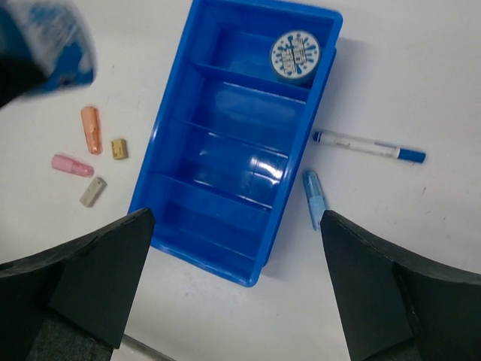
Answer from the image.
the white blue-capped pen at (369,146) distance from fingertips	31 centimeters.
the tray at (225,150) from gripper fingertips	31 centimeters.
left or right the light-blue bar at (314,197)	Right.
